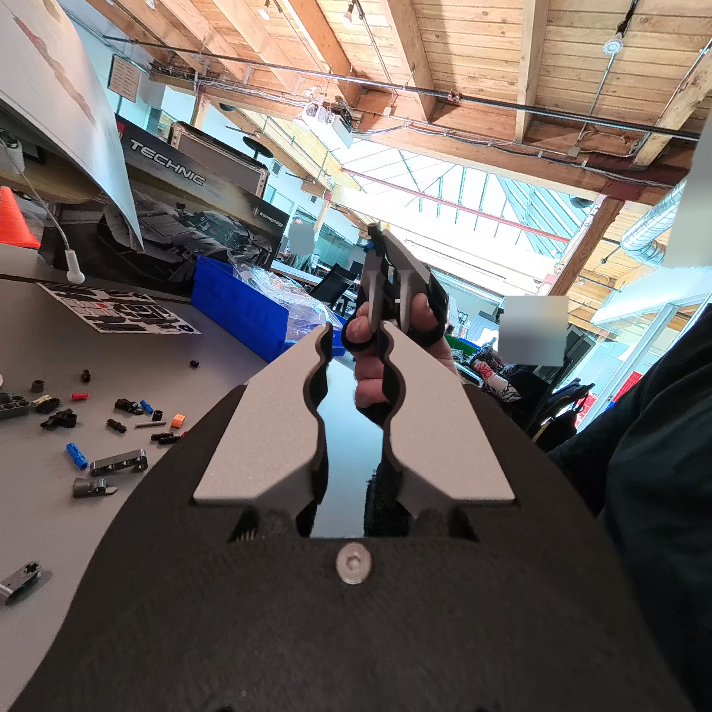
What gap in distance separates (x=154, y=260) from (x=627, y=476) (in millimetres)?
754

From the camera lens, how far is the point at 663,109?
2714mm

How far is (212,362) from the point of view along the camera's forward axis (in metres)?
0.427

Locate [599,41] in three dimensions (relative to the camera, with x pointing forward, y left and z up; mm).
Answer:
(2429, -1980, 2559)

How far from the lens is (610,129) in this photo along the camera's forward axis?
3.197 m

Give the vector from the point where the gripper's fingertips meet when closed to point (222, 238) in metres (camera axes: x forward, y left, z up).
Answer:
(0.494, 0.289, 0.238)

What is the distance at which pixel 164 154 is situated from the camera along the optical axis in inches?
20.24

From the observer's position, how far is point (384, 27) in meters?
3.240

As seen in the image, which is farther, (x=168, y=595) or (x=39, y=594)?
(x=39, y=594)

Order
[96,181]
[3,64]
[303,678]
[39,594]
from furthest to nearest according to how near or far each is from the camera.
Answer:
[96,181], [3,64], [39,594], [303,678]

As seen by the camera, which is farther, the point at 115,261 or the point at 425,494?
the point at 115,261

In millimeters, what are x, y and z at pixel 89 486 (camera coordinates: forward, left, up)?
(189, 169, -83)

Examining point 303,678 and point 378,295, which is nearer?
point 303,678

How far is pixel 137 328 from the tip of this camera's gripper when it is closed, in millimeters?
411

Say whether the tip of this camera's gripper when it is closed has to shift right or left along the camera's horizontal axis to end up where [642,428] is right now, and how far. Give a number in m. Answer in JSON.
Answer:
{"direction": "right", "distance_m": 0.248}

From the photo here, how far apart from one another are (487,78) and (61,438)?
4652 millimetres

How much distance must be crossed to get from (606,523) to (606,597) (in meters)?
0.281

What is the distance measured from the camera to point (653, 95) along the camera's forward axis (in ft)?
8.659

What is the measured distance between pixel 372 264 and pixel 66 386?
29.0cm

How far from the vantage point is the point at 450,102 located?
394.3 centimetres

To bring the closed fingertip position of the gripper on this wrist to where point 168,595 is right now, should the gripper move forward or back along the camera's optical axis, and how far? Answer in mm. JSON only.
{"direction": "back", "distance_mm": 106}

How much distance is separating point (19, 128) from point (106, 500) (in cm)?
25.3

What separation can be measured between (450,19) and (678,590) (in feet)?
14.148

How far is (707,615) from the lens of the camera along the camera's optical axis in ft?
0.536

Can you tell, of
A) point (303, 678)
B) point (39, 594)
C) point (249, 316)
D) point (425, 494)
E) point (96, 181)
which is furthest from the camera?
point (249, 316)

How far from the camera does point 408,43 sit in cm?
304.6

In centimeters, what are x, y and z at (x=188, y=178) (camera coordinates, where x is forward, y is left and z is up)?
(55.4, 31.1, 33.0)
